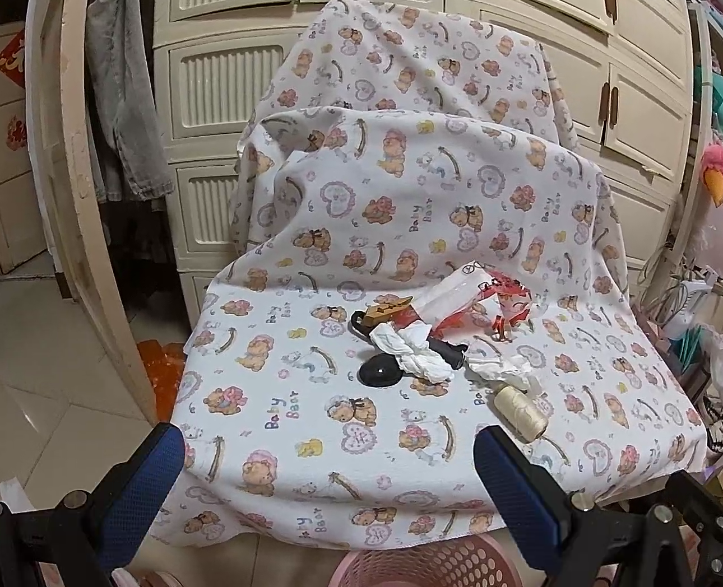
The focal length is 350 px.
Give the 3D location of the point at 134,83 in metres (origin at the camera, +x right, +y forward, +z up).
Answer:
(-0.375, 0.419, 0.382)

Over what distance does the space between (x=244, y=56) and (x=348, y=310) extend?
0.484 meters

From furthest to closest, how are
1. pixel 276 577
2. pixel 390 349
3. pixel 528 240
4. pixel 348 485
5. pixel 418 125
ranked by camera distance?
pixel 276 577 → pixel 528 240 → pixel 418 125 → pixel 390 349 → pixel 348 485

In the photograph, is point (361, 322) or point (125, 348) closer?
point (361, 322)

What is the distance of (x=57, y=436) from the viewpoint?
54.3 cm

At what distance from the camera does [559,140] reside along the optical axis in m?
0.529

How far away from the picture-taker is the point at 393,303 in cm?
35.2

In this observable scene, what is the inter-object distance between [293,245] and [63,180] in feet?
1.433

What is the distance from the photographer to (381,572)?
403 millimetres

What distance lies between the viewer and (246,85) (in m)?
0.502

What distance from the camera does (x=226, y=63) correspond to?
1.554 feet

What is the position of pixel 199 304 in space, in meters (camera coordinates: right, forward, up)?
(-0.376, 0.742, -0.022)

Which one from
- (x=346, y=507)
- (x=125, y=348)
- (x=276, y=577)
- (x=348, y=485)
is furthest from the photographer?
(x=125, y=348)

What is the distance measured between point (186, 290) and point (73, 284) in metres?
0.697

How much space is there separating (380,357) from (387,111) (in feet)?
0.799

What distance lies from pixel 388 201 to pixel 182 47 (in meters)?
0.508

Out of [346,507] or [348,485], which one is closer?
[348,485]

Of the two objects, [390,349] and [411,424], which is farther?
[390,349]

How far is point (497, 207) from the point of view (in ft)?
1.147

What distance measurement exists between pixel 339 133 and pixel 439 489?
1.017 feet

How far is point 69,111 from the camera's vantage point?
29.5 centimetres

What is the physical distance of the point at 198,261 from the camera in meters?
0.680

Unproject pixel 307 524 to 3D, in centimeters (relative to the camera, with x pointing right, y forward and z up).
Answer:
(-3.8, 21.9, -17.6)
